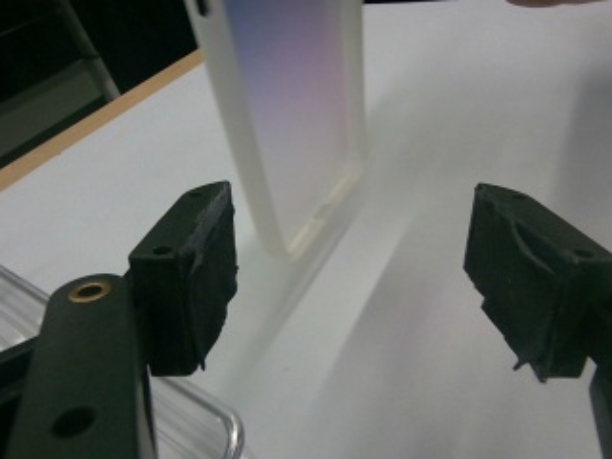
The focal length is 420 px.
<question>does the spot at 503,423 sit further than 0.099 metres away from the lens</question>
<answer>yes</answer>
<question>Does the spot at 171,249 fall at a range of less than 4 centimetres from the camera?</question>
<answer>no</answer>
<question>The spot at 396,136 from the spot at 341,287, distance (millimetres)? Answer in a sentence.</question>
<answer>The vector from the spot at 396,136 to the spot at 341,287 has a length of 146 millimetres.</answer>
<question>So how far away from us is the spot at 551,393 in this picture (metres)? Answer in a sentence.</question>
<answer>The range from the camera to the spot at 551,393 is 0.154 metres.</answer>
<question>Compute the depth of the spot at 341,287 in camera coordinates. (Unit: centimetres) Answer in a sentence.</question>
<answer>The spot at 341,287 is at a depth of 21.3 centimetres.</answer>
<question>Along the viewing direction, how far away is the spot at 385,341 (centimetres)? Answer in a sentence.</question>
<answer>Looking through the camera, the spot at 385,341 is about 18.5 centimetres away.</answer>
